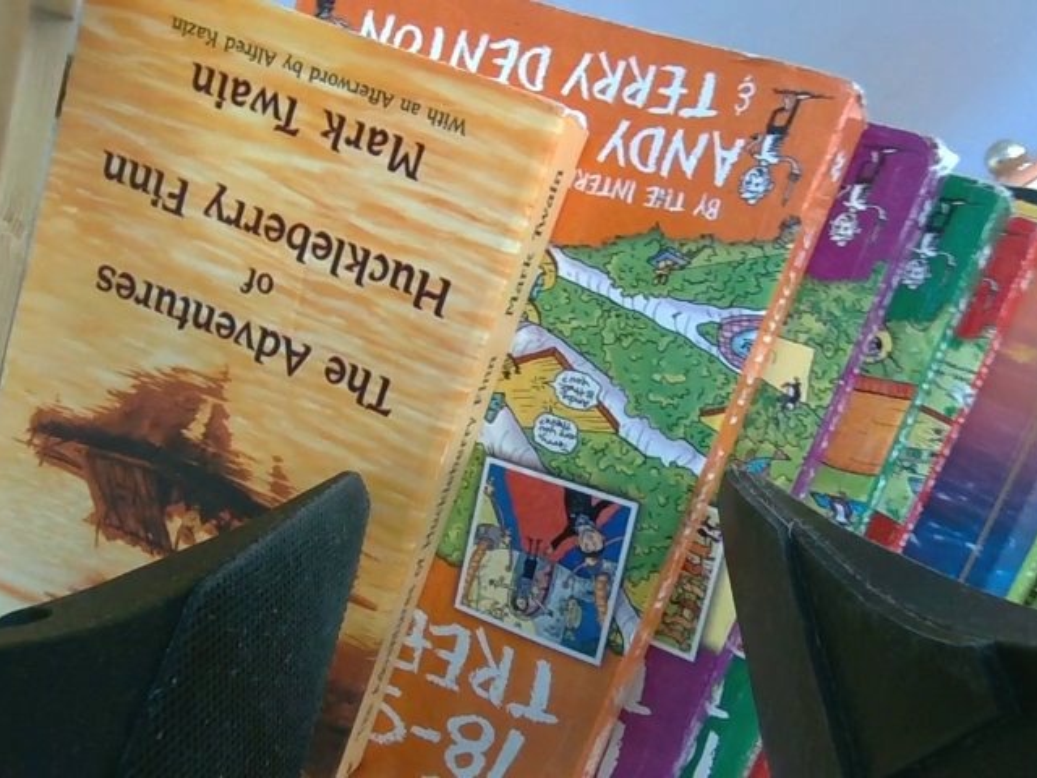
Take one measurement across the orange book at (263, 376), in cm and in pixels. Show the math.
Real size ~ 11.0 cm
Opposite edges: (24, 288), (471, 453)
Size in pixels = sqrt((471 - 24)**2 + (453 - 288)**2) = 476 px
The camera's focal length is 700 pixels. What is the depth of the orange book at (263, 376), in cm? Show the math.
Distance from the camera = focal length * real size / size in pixels = 700 * 11.0 / 476 = 16.2 cm
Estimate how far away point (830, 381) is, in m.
0.157
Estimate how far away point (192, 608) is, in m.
0.080
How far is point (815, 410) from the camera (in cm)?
15.9
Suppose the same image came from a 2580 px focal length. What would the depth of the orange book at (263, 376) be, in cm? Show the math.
Distance from the camera = focal length * real size / size in pixels = 2580 * 11.0 / 476 = 59.6 cm
